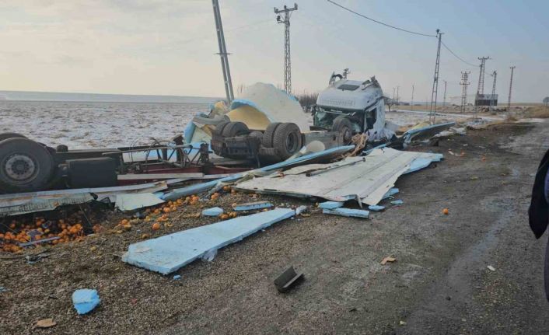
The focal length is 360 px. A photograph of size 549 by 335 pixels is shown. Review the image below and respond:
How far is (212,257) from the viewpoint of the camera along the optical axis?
358 cm

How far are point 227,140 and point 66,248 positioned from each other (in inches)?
175

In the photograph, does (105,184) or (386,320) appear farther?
(105,184)

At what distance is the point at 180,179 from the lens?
22.3 feet

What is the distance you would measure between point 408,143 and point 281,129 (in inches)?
271

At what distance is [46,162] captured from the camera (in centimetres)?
547

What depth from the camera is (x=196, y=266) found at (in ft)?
11.1

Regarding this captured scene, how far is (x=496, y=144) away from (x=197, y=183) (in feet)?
37.9

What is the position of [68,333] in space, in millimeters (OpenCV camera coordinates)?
(-1384, 1116, 2445)

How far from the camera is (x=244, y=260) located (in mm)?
3568

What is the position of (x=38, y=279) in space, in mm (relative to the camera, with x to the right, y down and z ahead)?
(-2065, 980, 3191)

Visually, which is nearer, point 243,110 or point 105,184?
point 105,184

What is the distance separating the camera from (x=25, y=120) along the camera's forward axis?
1236 inches

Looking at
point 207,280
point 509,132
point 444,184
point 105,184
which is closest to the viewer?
point 207,280

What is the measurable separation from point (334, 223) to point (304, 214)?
54 centimetres

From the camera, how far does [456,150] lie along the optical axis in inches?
459

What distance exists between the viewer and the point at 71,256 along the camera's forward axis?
367cm

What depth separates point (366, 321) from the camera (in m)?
2.56

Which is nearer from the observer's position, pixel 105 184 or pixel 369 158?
pixel 105 184

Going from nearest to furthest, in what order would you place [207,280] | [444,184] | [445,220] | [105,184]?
[207,280], [445,220], [105,184], [444,184]

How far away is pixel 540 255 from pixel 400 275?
61.5 inches

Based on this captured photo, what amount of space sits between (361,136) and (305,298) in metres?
8.79

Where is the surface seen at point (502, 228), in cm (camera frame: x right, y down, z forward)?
(277, 74, 443)
